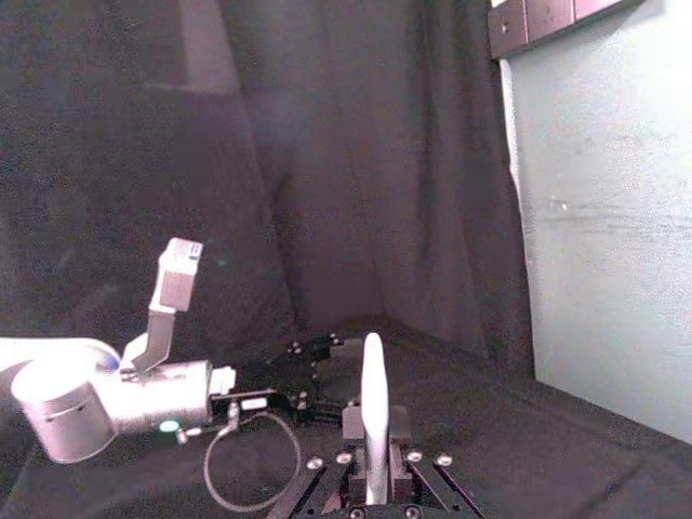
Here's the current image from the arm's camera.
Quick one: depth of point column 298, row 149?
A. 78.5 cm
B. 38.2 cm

A

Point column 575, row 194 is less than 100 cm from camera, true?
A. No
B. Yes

B

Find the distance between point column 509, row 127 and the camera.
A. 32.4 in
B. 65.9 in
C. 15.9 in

A

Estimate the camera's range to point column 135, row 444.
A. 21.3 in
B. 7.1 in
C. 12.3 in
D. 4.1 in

A

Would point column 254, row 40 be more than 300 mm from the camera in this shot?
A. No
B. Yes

B

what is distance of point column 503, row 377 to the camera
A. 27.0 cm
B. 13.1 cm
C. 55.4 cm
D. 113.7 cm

C

